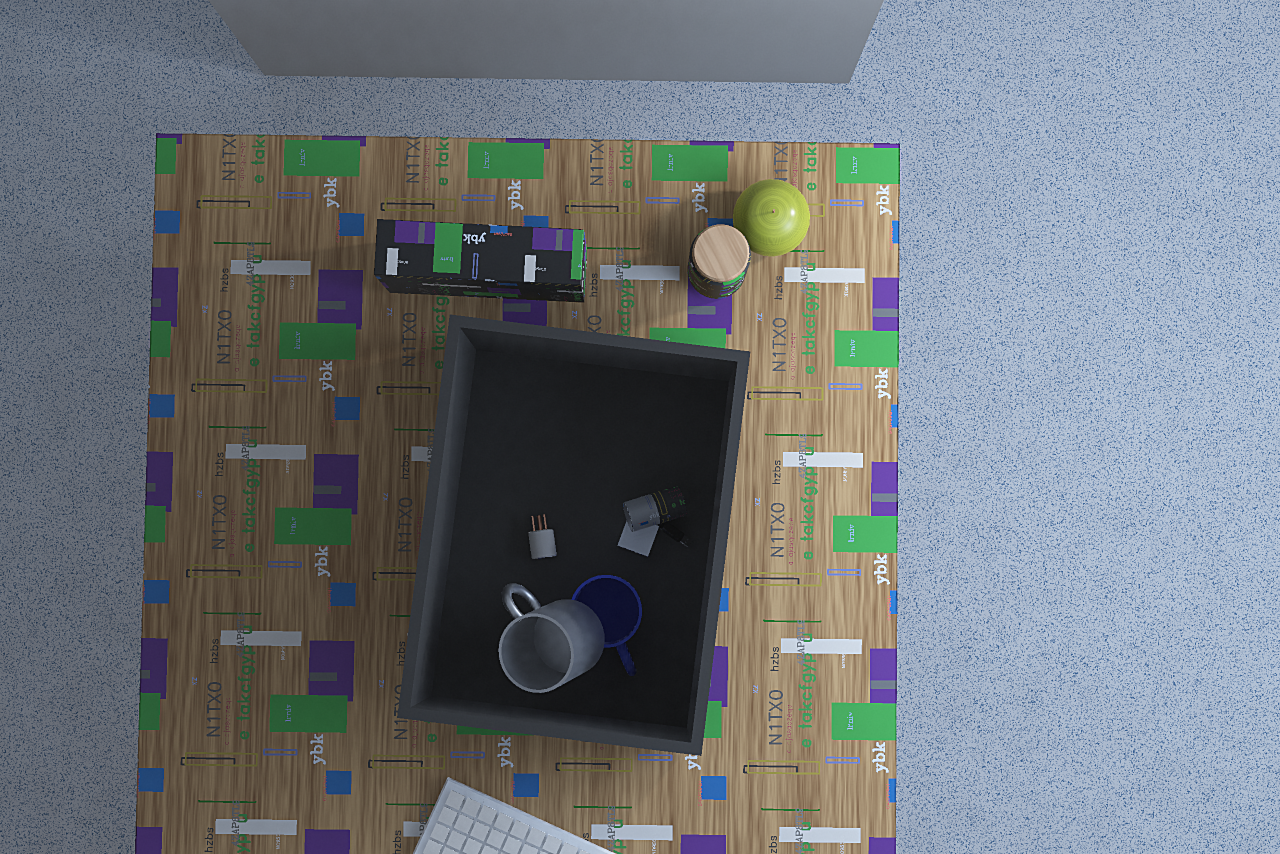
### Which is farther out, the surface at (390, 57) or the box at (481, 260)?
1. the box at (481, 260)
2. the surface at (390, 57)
2.

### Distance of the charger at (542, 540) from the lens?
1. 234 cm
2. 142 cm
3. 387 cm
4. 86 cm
1.

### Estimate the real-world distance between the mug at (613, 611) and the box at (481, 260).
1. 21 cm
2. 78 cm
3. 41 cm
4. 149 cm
3.

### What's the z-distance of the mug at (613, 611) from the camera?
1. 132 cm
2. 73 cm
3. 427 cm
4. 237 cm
4.

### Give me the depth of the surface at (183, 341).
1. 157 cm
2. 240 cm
2.

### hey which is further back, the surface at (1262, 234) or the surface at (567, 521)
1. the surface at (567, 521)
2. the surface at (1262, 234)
2.

